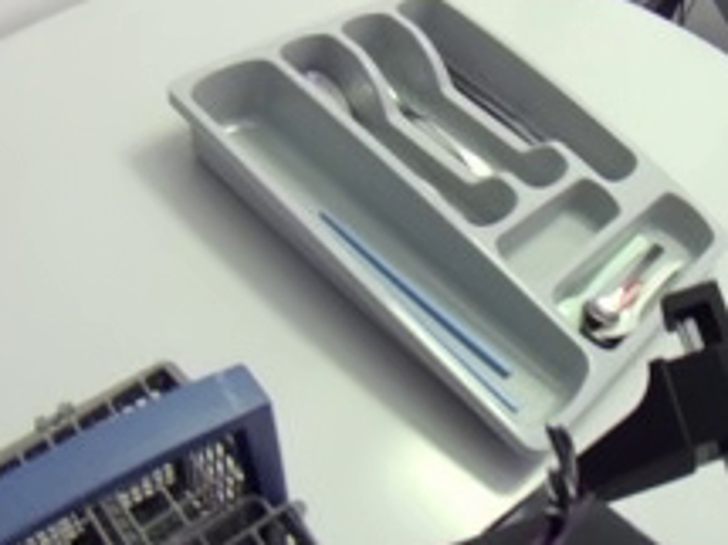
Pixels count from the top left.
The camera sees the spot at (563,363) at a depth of 48.0 cm.
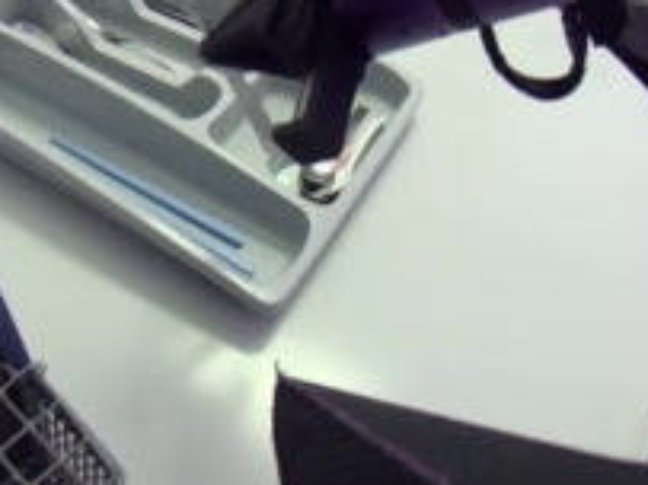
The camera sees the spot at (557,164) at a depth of 65.5 cm.
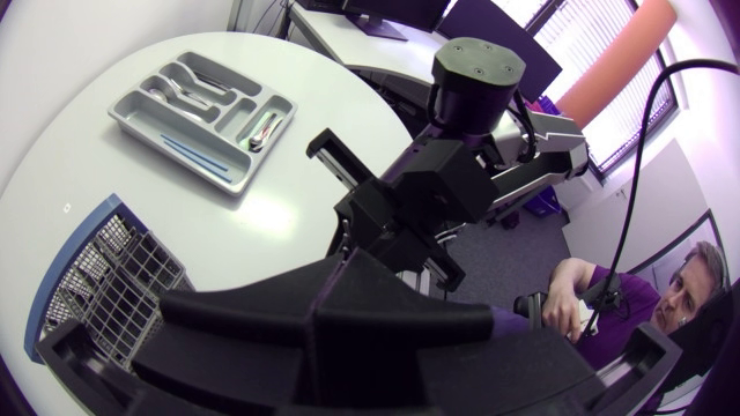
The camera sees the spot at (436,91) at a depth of 18.2 cm.
